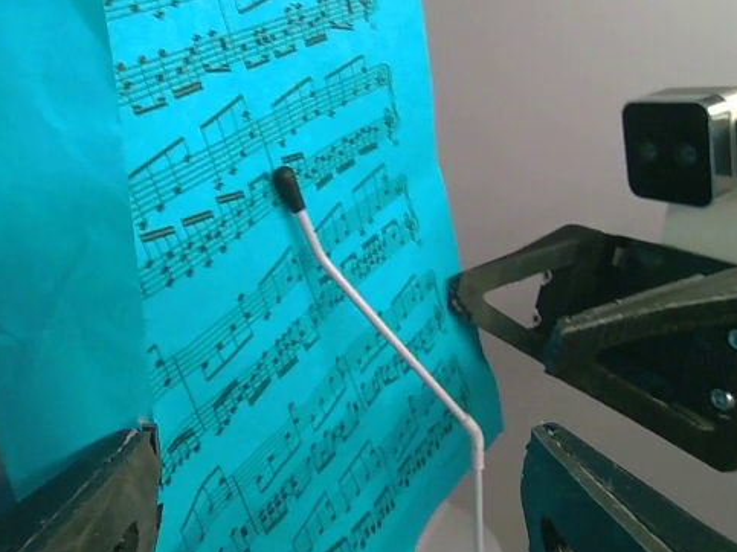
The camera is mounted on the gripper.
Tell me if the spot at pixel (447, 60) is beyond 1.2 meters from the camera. no
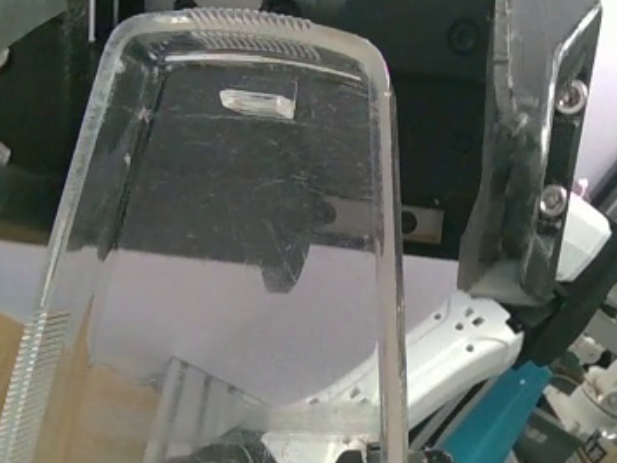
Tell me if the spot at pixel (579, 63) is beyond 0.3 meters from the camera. no
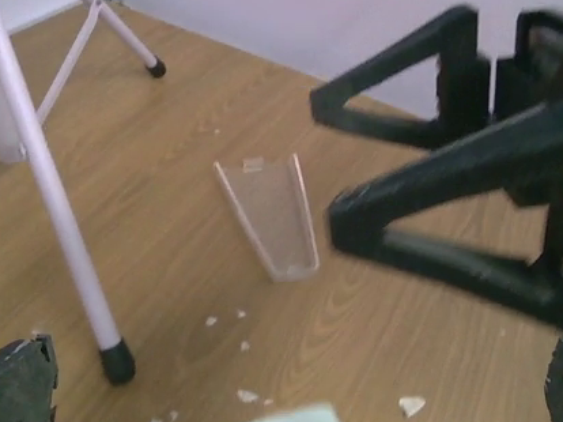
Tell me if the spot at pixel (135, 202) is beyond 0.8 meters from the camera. no
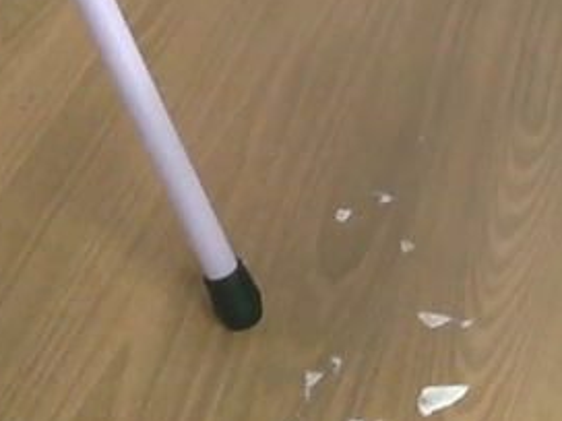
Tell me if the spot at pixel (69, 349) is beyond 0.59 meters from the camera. no
